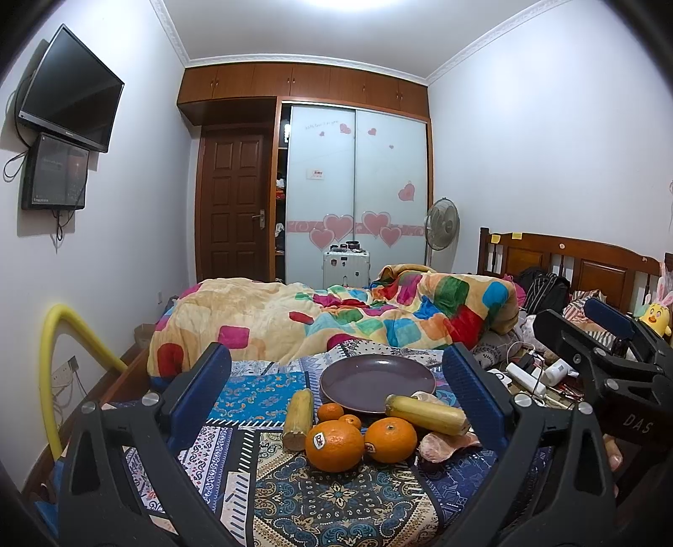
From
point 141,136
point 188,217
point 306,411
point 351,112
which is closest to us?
point 306,411

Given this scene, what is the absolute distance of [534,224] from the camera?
4.056 feet

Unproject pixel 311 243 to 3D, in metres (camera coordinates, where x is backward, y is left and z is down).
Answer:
(-2.259, 0.228, -0.245)

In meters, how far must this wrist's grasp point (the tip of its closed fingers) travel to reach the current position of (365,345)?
0.536

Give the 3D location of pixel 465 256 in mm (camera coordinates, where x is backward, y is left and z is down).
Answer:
(-1959, -1060, -126)

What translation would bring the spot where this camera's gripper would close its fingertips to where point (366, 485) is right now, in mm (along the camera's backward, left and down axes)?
(-74, -31, 193)

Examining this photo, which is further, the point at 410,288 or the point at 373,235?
the point at 373,235

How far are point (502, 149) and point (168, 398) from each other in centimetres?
203.5

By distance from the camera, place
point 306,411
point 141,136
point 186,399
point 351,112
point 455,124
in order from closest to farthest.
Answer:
point 186,399 < point 306,411 < point 141,136 < point 455,124 < point 351,112

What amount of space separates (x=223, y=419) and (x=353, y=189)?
7.198 ft

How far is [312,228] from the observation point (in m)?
2.246

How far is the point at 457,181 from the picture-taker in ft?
6.542

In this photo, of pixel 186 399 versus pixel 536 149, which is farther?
pixel 536 149

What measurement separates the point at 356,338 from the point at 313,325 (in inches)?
5.45

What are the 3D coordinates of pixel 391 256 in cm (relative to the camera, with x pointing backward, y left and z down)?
(-240.0, -51.1, -13.6)

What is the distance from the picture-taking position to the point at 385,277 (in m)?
1.383

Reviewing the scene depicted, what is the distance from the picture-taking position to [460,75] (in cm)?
163.5

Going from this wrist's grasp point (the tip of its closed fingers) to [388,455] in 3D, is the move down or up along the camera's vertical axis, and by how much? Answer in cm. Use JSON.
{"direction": "down", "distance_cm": 16.6}

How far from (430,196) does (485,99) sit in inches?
45.31

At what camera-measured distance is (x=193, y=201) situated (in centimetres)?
248.3

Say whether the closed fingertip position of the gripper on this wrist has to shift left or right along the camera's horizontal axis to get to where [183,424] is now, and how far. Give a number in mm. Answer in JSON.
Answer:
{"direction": "left", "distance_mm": 51}

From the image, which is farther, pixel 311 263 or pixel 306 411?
pixel 311 263

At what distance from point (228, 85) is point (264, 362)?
2.460 metres

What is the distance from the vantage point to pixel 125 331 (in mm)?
1218

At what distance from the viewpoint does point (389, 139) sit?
223.7 cm

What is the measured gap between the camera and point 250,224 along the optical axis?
265.7cm

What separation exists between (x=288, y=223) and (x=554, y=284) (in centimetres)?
201.6
